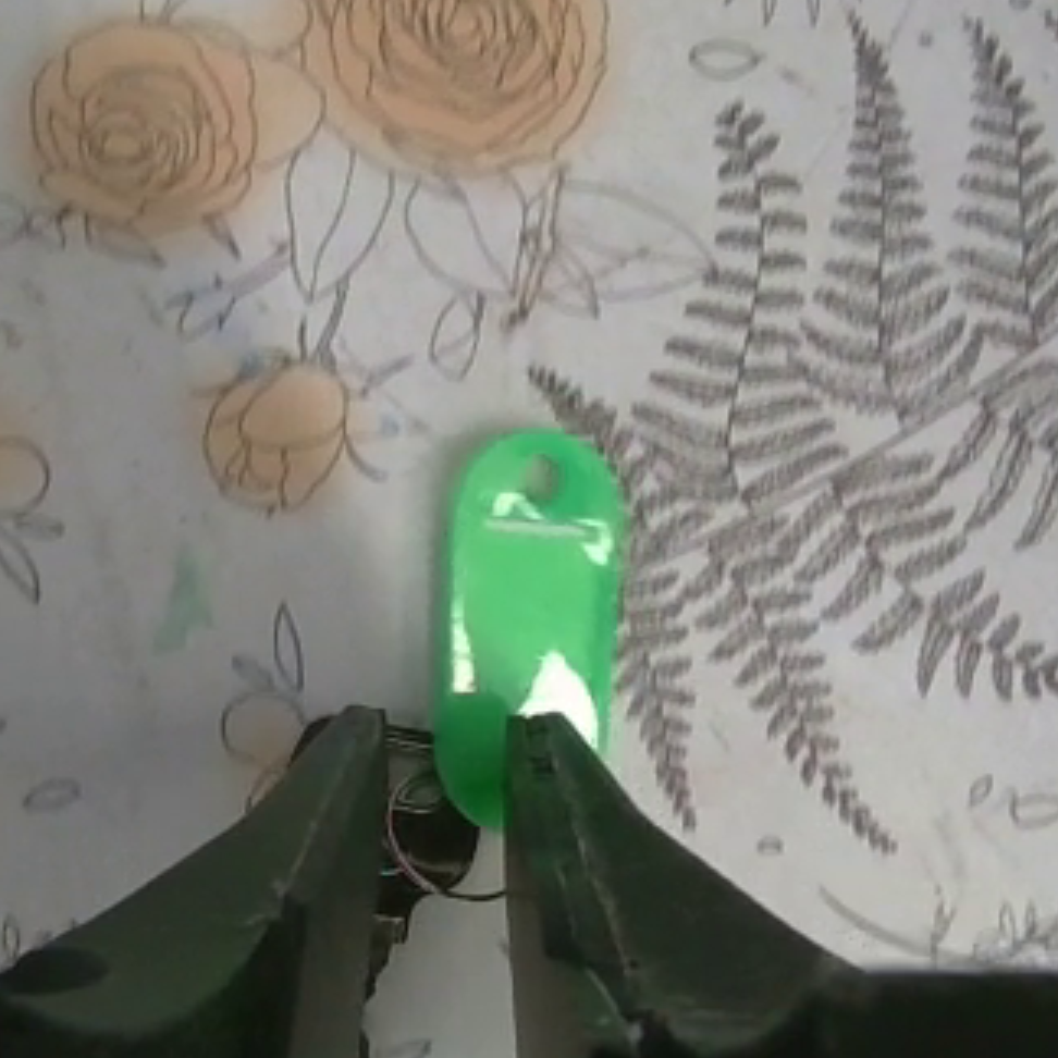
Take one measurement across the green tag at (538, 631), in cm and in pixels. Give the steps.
Physical size ≈ 2.1 cm
Opposite edges: (442, 623), (615, 638)
Size in the image = sqrt((615 - 442)^2 + (638 - 623)^2) = 174 px
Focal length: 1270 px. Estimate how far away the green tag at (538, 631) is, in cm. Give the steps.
Distance from the camera = focal length * physical size / size in the image = 1270 * 2.1 / 174 = 15.3 cm
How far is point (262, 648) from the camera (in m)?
0.152
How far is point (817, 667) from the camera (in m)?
0.166
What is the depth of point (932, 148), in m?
0.173
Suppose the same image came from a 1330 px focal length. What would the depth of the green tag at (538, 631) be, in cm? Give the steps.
Distance from the camera = focal length * physical size / size in the image = 1330 * 2.1 / 174 = 16.1 cm
